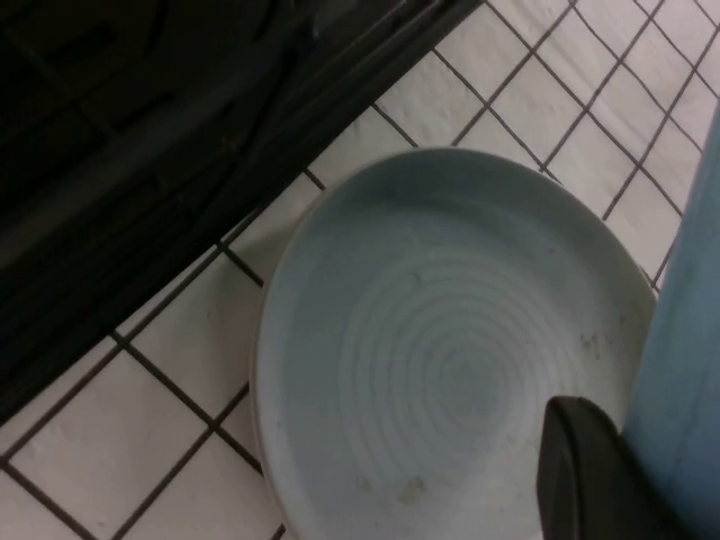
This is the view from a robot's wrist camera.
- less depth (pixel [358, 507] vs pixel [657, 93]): Pixel [358, 507]
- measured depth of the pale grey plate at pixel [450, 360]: 30.1 centimetres
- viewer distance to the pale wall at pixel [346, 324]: Not in the image
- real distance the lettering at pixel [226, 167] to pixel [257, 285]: No lettering visible
